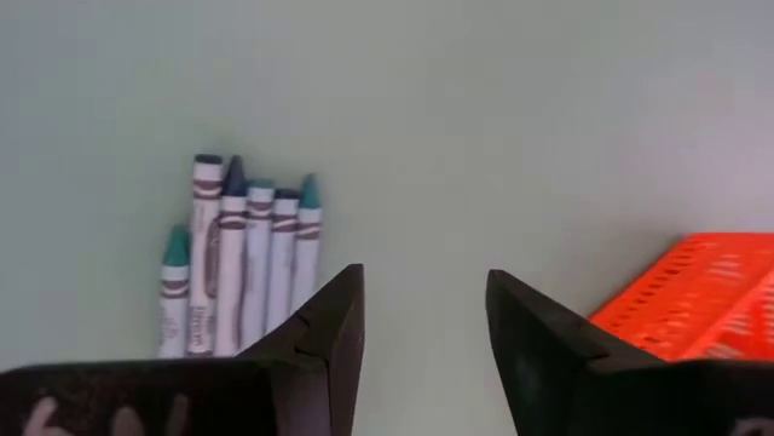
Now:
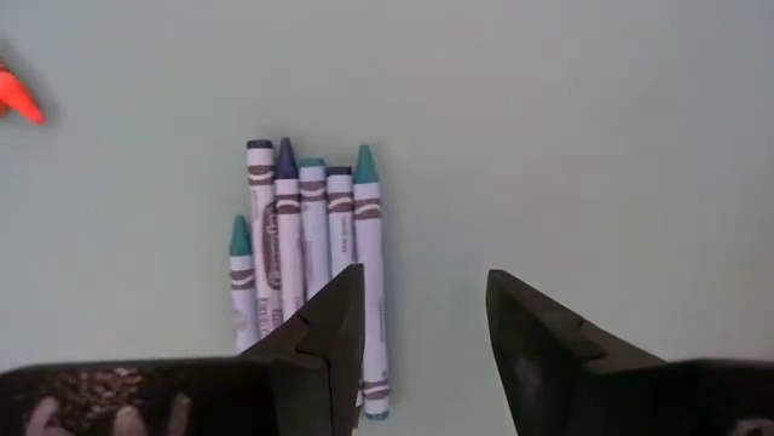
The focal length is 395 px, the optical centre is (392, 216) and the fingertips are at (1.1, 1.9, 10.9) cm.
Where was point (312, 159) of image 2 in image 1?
[263, 180]
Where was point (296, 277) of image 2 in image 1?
[235, 289]
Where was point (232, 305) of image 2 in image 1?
[162, 313]
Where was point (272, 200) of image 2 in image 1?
[218, 215]
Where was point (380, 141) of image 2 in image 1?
[325, 171]
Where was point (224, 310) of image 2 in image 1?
[150, 318]
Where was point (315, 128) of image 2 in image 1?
[266, 152]
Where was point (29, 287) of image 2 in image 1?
out of view
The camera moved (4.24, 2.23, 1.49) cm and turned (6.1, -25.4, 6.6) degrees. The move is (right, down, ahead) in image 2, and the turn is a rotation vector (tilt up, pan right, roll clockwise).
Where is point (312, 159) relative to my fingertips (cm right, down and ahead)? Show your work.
Same point in image 1: (263, 180)
Lens distortion: small
Corrected for the turn = (263, 180) rotated by (-6.1, 25.4, -6.6) degrees = (442, 228)
Shift in x = 442 - 312 = 130 px
Pixels from centre = 442 - 392 = 50 px
Depth = (focal length · move right - pixels from centre · move ahead) / shift = (395 · 4.24 - 50 · 1.49) / 130 = (1674.8 - 74.5) / 130 = 1600.3 / 130 = 12.3 cm
Right of the camera = (x - centre x) · depth / focal length = (312 - 392) · 12.3 / 395 = -2.5 cm
Down from the camera = (y - centre y) · depth / focal length = (159 - 216) · 12.3 / 395 = -1.8 cm
Offset = (right, down, depth) - fingertips = (-2.5, -1.8, 12.3) - (1.1, 1.9, 10.9) = (-3.6, -3.7, 1.4) cm
Between the fingers? no
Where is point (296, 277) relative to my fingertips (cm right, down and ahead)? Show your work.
Same point in image 1: (235, 289)
Lens distortion: small
Corrected for the turn = (235, 289) rotated by (-6.1, 25.4, -6.6) degrees = (427, 335)
Shift in x = 427 - 296 = 131 px
Pixels from centre = 427 - 392 = 35 px
Depth = (focal length · move right - pixels from centre · move ahead) / shift = (395 · 4.24 - 35 · 1.49) / 131 = (1674.8 - 52.15) / 131 = 1622.65 / 131 = 12.4 cm
Right of the camera = (x - centre x) · depth / focal length = (296 - 392) · 12.4 / 395 = -3.0 cm
Down from the camera = (y - centre y) · depth / focal length = (277 - 216) · 12.4 / 395 = 1.9 cm
Offset = (right, down, depth) - fingertips = (-3.0, 1.9, 12.4) - (1.1, 1.9, 10.9) = (-4.1, 0.0, 1.5) cm
Between the fingers? maybe
